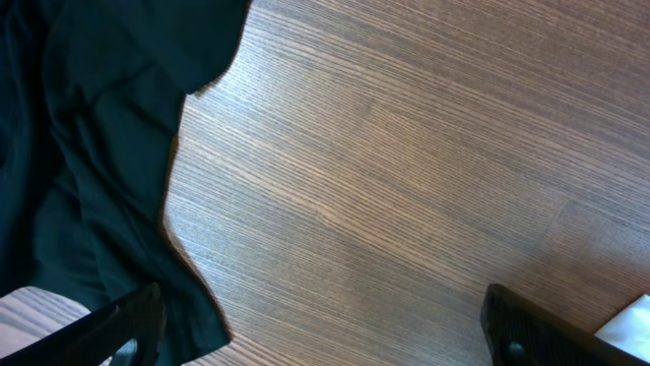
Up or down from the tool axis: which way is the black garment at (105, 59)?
up

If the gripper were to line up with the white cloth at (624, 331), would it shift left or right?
right

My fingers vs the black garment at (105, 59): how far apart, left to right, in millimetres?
160 millimetres to the left

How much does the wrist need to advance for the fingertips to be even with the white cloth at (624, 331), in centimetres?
~11.0 centimetres

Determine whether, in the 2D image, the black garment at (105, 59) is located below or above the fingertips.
above

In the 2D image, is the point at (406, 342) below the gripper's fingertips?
yes

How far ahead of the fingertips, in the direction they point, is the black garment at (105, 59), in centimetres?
~18.1 centimetres

